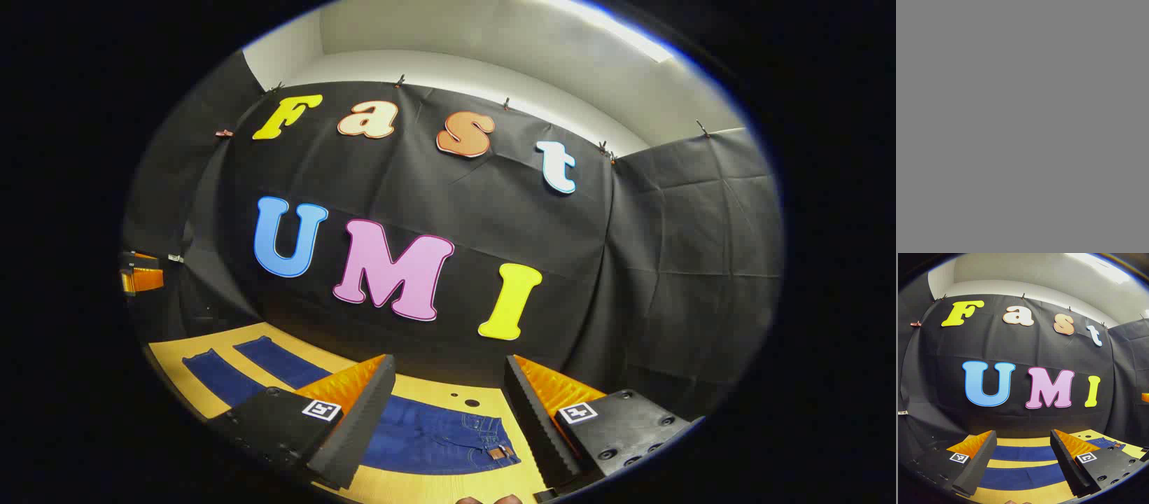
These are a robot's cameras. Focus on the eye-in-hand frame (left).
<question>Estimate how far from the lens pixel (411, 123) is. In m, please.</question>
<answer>0.745 meters</answer>
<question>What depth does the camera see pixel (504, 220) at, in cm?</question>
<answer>71.8 centimeters</answer>
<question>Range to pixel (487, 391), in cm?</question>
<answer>69.8 centimeters</answer>
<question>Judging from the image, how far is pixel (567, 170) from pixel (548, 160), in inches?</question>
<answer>3.9 inches</answer>
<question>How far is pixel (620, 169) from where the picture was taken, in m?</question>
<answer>0.781 meters</answer>
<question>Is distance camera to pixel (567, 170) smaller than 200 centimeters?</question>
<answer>Yes</answer>
